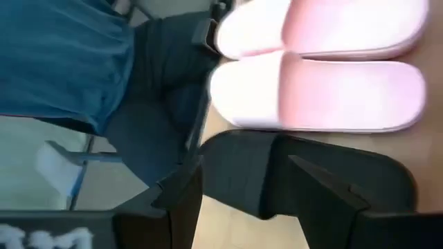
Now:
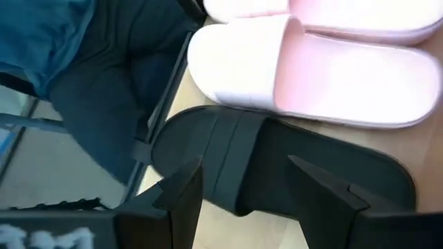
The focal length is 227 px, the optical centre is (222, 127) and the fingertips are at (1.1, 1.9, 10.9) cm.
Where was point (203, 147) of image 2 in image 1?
[231, 164]
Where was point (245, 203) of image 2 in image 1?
[268, 208]
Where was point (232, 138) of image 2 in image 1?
[251, 155]
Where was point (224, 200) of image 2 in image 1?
[250, 206]
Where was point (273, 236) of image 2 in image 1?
[299, 237]
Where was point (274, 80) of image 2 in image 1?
[277, 104]
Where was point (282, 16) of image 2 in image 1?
[278, 53]
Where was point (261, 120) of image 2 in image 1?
[274, 136]
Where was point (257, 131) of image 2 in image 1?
[270, 148]
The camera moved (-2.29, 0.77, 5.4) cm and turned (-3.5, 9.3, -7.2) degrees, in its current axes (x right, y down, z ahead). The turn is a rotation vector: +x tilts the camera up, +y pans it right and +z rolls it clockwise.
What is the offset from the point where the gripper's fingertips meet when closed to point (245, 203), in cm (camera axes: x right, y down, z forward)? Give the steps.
Same point in image 1: (268, 208)
Lens distortion: small
With the camera's turn undone = (268, 208) rotated by (3.5, -9.3, 7.2) degrees = (221, 194)
Parallax in x = 221 - 245 = -24 px
Pixels from centre = 221 - 222 = -1 px
Depth = (focal length * move right - pixels from centre * move ahead) / parallax = (227 * (-2.29) - (-1) * 5.4) / (-24) = (-519.83 - (-5.4)) / (-24) = -514.43 / (-24) = 21.4 cm
Right of the camera = (x - centre x) * depth / focal length = (245 - 222) * 21.4 / 227 = 2.2 cm
Down from the camera = (y - centre y) * depth / focal length = (203 - 127) * 21.4 / 227 = 7.2 cm
From the fingertips = (right, down, depth) - fingertips = (2.2, 7.2, 21.4) - (1.1, 1.9, 10.9) = (1.1, 5.3, 10.5) cm
If I closed now, would that point be between the fingertips? no
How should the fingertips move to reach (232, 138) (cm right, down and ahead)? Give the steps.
Same point in image 1: (251, 155)
Lens distortion: small
With the camera's turn undone = (251, 155) rotated by (3.5, -9.3, 7.2) degrees = (211, 142)
Parallax in x = 211 - 232 = -21 px
Pixels from centre = 211 - 222 = -11 px
Depth = (focal length * move right - pixels from centre * move ahead) / parallax = (227 * (-2.29) - (-11) * 5.4) / (-21) = (-519.83 - (-59.4)) / (-21) = -460.43 / (-21) = 21.9 cm
Right of the camera = (x - centre x) * depth / focal length = (232 - 222) * 21.9 / 227 = 1.0 cm
Down from the camera = (y - centre y) * depth / focal length = (138 - 127) * 21.9 / 227 = 1.1 cm
From the fingertips = (right, down, depth) - fingertips = (1.0, 1.1, 21.9) - (1.1, 1.9, 10.9) = (-0.1, -0.8, 11.0) cm
If I closed now, would that point be between the fingertips? no
